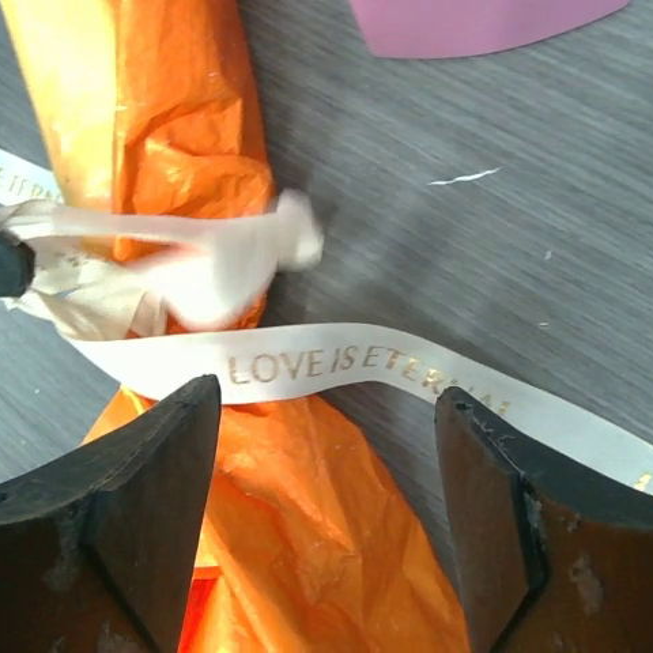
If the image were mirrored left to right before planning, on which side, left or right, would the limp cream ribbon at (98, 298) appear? right
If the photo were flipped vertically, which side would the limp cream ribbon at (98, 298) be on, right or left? left
